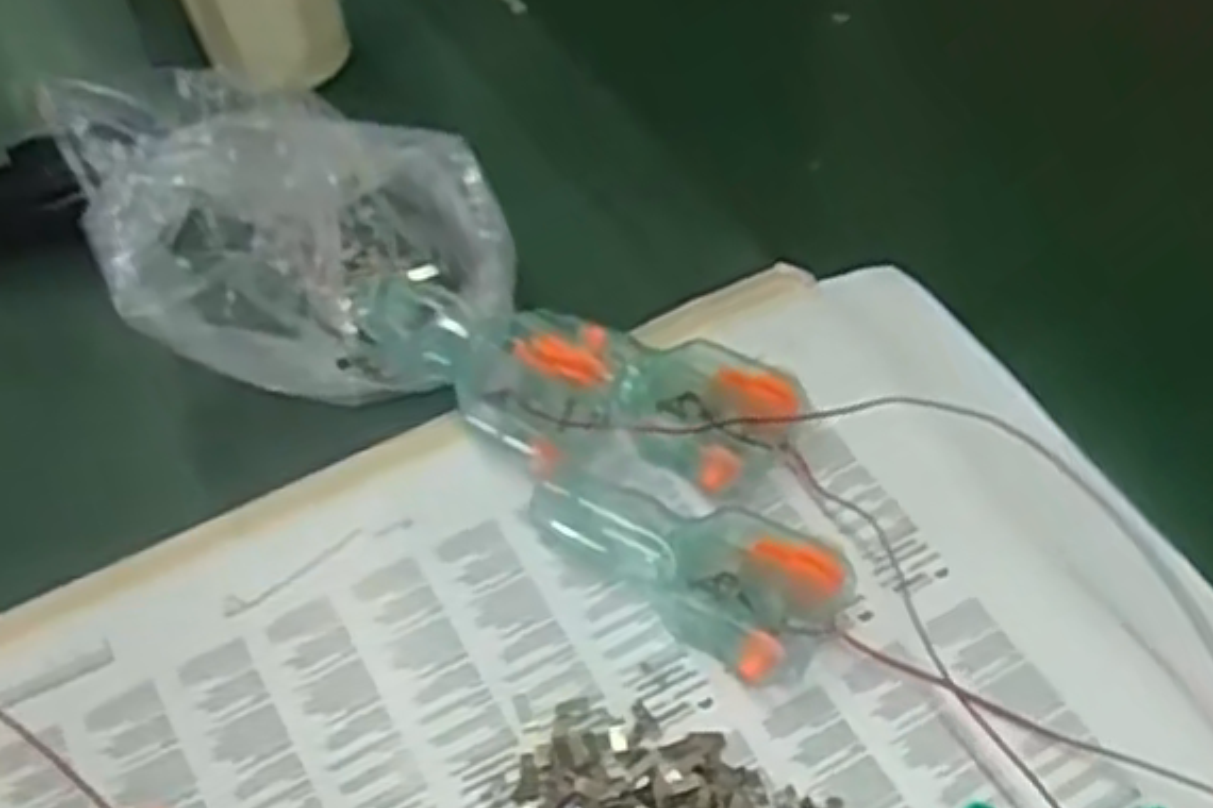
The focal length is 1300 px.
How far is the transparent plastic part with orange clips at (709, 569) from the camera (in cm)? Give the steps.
Edges: (534, 483), (789, 652)
Actual span ≈ 11.5 cm
Apparent span = √((789 − 534)² + (652 − 483)²) = 306 px
Depth = focal length × actual span ÷ apparent span = 1300 × 11.5 ÷ 306 = 48.9 cm
